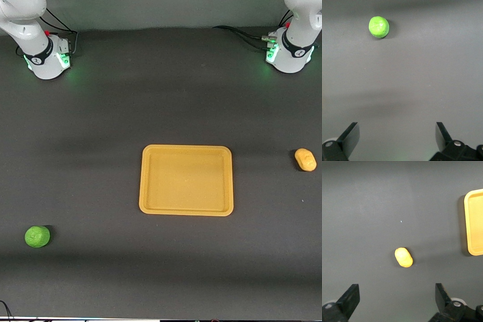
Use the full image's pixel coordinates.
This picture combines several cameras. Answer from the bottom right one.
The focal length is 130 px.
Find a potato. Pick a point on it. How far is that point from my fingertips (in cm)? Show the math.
Where the fingertips would meet: pixel (397, 292), depth ≈ 16.4 cm
Potato: pixel (403, 257), depth ≈ 52.1 cm
Ahead = object depth − fingertip depth = 52.1 − 16.4 = 35.7 cm
Right of the fingertips ≈ 0.3 cm
Down from the fingertips ≈ -0.6 cm
Distance = √(ahead² + right² + down²) = √(35.7² + 0.3² + (-0.6)²) = 35.7 cm
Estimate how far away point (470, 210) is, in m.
0.527
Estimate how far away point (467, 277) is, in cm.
58.9
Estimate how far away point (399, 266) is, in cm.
57.6
